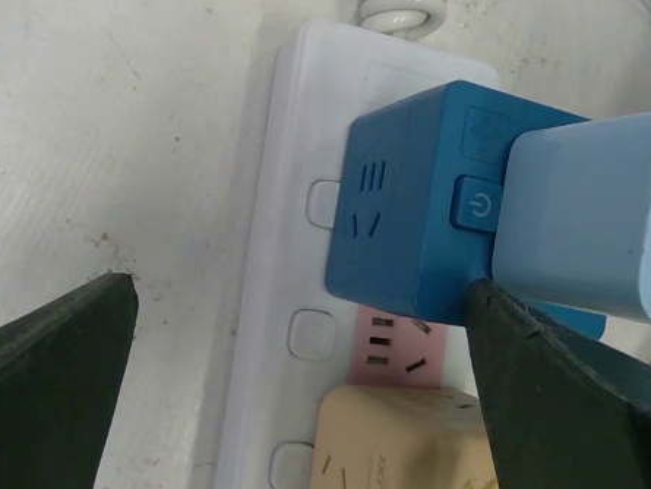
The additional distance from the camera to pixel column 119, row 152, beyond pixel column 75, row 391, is 0.09 metres.
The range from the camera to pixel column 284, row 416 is 0.20 metres.
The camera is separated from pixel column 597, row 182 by 0.14 metres.
